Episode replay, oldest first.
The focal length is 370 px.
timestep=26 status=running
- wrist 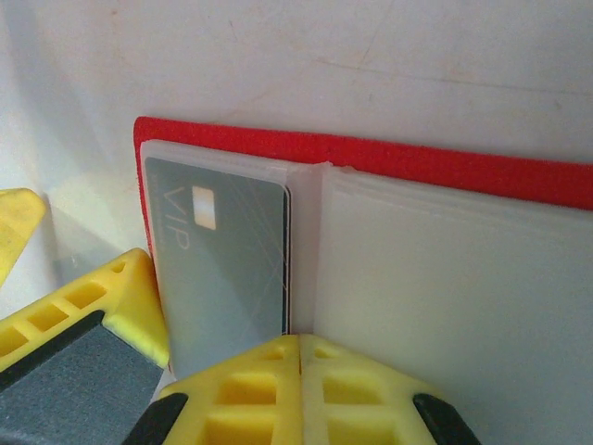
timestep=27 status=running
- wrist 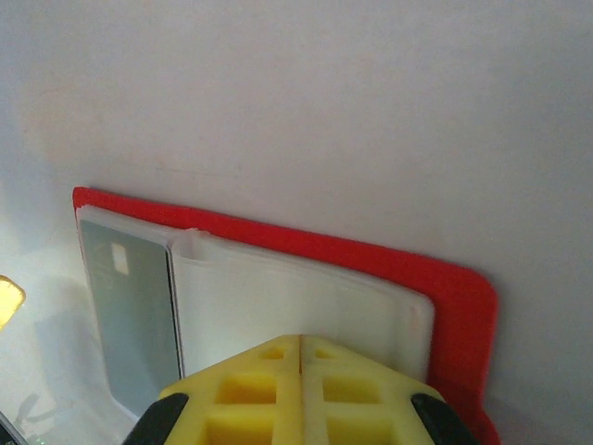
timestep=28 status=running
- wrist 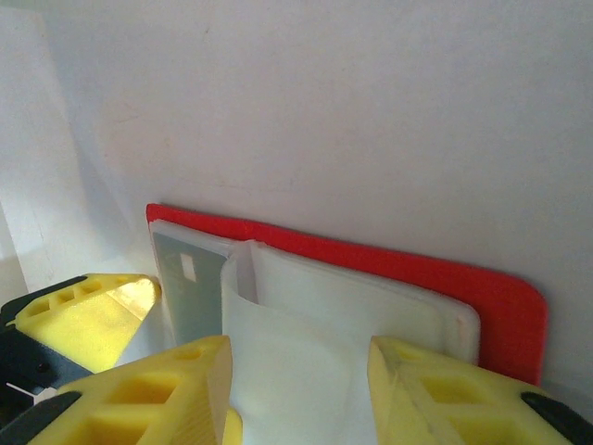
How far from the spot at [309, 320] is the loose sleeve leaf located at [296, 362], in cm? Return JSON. {"answer_cm": 1.7}
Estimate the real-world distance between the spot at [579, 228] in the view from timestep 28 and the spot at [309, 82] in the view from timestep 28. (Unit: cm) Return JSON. {"answer_cm": 6.8}
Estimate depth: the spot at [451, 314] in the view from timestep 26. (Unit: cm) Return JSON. {"answer_cm": 6.9}
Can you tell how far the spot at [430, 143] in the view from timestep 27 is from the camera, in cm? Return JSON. {"answer_cm": 7.1}
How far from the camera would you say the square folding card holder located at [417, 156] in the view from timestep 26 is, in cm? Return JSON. {"answer_cm": 6.7}
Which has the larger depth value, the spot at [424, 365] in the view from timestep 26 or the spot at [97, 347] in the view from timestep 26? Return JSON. {"answer": "spot at [97, 347] in the view from timestep 26"}
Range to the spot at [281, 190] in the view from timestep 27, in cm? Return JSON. {"answer_cm": 9.5}
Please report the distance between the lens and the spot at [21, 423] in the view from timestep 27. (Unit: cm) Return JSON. {"answer_cm": 32.8}
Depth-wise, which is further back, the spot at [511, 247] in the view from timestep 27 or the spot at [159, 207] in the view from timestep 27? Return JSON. {"answer": "spot at [159, 207] in the view from timestep 27"}
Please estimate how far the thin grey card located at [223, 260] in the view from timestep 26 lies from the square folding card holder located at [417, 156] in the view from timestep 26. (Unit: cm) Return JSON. {"answer_cm": 5.8}
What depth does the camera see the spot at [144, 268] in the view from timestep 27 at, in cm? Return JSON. {"answer_cm": 12.3}
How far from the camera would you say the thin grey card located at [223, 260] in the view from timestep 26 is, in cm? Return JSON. {"answer_cm": 10.0}
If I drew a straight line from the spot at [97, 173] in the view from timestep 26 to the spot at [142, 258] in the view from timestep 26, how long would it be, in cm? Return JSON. {"answer_cm": 4.6}
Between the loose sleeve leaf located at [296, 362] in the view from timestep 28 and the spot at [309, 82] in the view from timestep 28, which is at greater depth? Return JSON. {"answer": "loose sleeve leaf located at [296, 362] in the view from timestep 28"}
